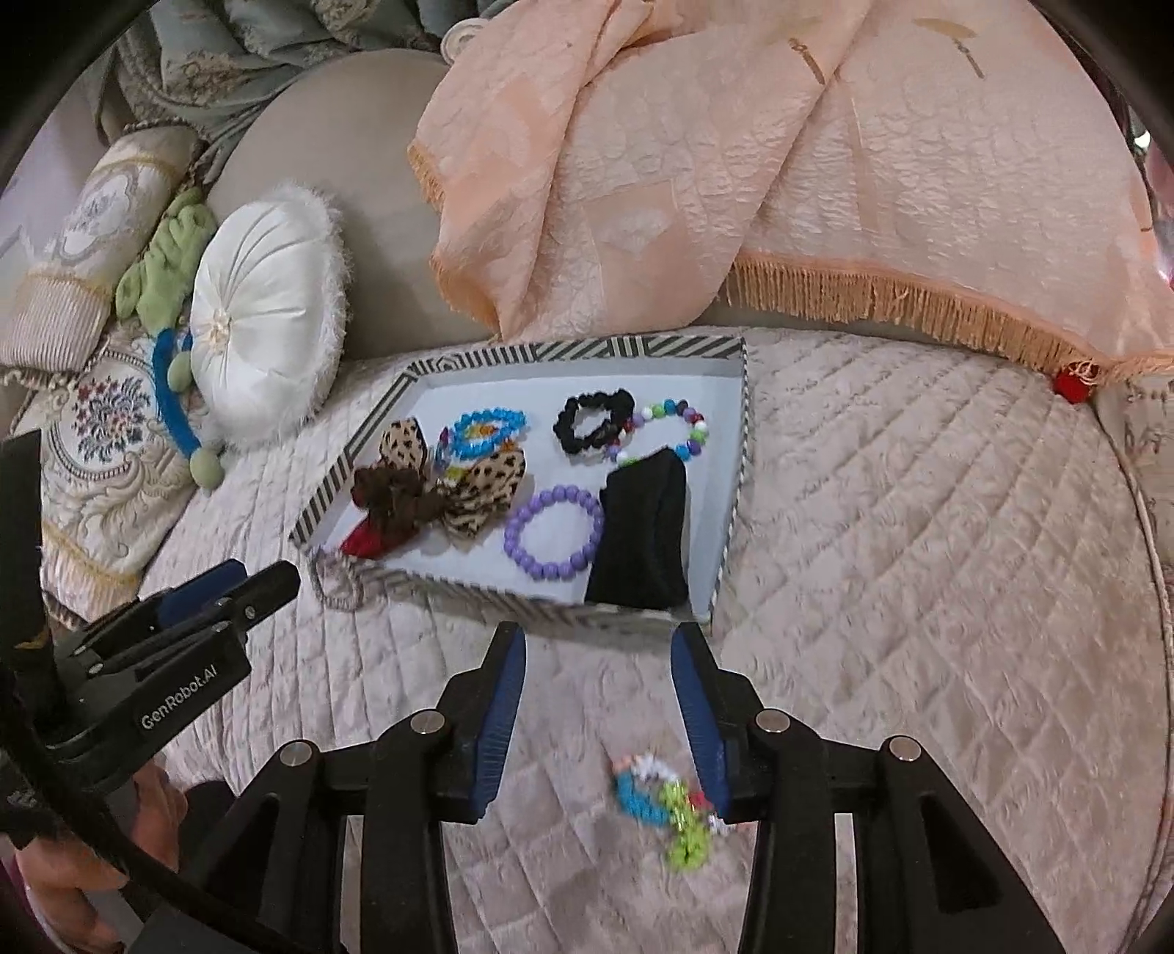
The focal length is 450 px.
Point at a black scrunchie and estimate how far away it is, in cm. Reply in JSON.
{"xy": [617, 405], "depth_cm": 31.8}
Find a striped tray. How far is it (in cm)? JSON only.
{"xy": [703, 369], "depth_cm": 33.8}
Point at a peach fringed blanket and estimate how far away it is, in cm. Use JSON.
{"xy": [711, 140], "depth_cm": 25.0}
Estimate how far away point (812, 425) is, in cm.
28.5
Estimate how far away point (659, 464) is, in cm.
25.3
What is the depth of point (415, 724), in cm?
7.5
